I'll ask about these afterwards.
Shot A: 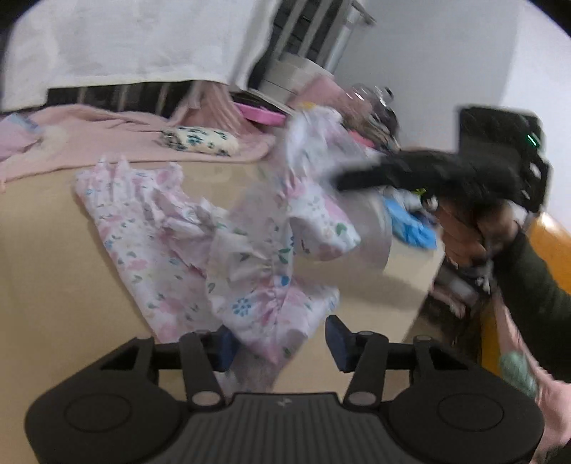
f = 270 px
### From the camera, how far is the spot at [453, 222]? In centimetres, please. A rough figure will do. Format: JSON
{"value_cm": 21}

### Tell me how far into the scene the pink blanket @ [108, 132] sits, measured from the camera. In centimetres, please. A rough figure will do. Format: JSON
{"value_cm": 43}

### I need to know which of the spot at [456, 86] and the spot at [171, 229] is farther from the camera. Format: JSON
{"value": "spot at [456, 86]"}

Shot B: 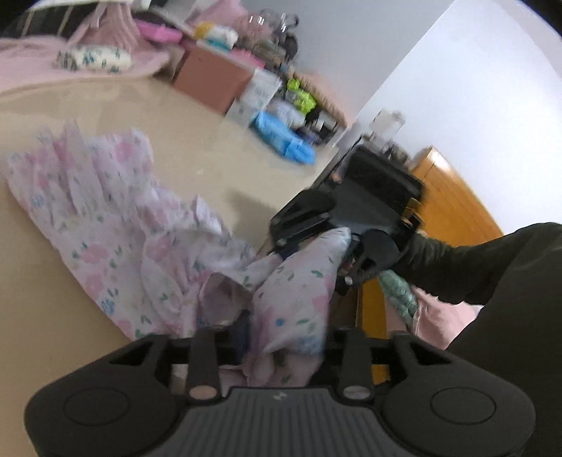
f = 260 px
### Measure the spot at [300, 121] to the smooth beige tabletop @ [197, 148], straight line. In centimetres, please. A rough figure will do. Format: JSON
{"value_cm": 46}

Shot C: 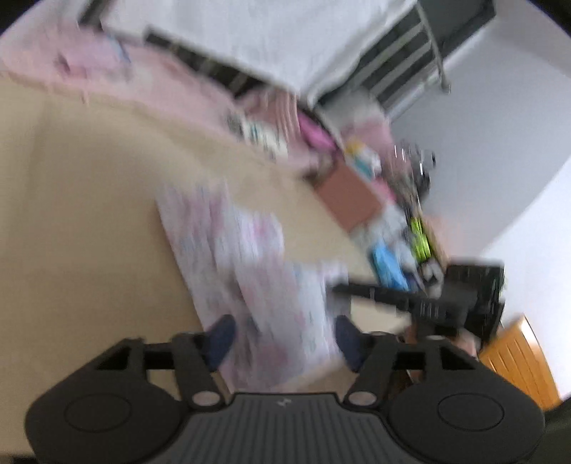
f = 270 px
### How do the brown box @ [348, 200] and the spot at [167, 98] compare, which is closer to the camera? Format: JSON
{"value": "spot at [167, 98]"}

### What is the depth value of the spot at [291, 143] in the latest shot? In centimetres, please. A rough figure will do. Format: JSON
{"value_cm": 78}

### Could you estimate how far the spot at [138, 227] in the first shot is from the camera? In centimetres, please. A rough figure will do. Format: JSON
{"value_cm": 22}

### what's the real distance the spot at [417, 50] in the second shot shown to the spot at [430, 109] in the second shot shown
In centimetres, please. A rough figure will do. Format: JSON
{"value_cm": 41}

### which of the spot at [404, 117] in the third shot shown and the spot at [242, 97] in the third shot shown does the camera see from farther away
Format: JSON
{"value": "spot at [404, 117] in the third shot shown"}

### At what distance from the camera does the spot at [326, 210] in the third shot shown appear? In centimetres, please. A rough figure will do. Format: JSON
{"value_cm": 71}

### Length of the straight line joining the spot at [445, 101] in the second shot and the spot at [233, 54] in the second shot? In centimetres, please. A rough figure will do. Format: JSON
{"value_cm": 148}

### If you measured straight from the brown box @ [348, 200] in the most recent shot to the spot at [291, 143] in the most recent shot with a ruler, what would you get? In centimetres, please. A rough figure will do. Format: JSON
{"value_cm": 27}

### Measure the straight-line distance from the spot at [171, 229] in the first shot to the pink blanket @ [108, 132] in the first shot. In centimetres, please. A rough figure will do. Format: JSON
{"value_cm": 44}

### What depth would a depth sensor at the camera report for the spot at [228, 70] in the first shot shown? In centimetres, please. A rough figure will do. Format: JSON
{"value_cm": 63}

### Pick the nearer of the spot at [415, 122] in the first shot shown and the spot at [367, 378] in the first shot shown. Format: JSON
{"value": "spot at [367, 378] in the first shot shown"}

